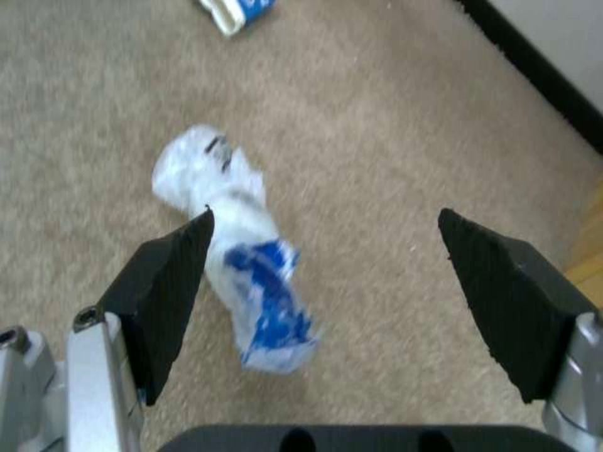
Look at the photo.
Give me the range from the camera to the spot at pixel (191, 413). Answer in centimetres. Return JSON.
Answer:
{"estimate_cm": 19.1}
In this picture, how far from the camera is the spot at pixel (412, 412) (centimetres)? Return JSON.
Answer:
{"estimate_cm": 24.5}
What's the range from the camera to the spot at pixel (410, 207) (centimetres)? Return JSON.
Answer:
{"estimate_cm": 36.7}
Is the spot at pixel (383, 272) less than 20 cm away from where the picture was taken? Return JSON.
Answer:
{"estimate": false}
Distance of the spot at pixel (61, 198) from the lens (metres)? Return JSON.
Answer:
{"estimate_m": 0.224}
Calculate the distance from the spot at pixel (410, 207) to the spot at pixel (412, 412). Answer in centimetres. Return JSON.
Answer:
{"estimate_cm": 18.4}
